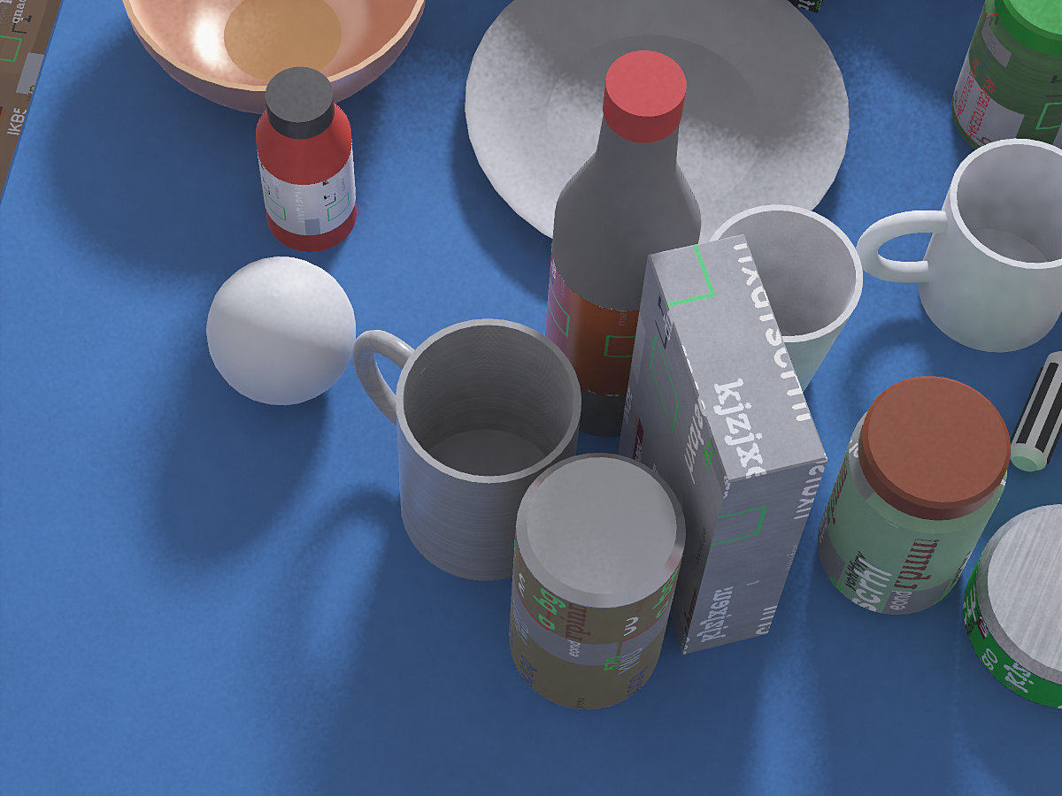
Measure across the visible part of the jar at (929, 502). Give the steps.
Physical size: about 6.3 cm
Endpoints: (842, 462), (983, 527)
Size in the image = sqrt((983 - 842)^2 + (527 - 462)^2) = 155 px
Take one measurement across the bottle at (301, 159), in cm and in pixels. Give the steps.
Physical size: about 4.2 cm
Endpoints: (259, 163), (352, 155)
Size in the image = sqrt((352 - 259)^2 + (163 - 155)^2) = 93 px
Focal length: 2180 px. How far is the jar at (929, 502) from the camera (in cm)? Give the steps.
Depth = focal length * physical size / size in the image = 2180 * 6.3 / 155 = 88.6 cm
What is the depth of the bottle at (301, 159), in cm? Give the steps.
Depth = focal length * physical size / size in the image = 2180 * 4.2 / 93 = 98.5 cm
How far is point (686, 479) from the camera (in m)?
0.862
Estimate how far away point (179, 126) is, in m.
1.070
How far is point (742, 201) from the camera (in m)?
1.050
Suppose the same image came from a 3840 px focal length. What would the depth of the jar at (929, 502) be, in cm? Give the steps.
Depth = focal length * physical size / size in the image = 3840 * 6.3 / 155 = 156.1 cm
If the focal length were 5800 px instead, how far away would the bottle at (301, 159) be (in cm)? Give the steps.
Depth = focal length * physical size / size in the image = 5800 * 4.2 / 93 = 261.9 cm
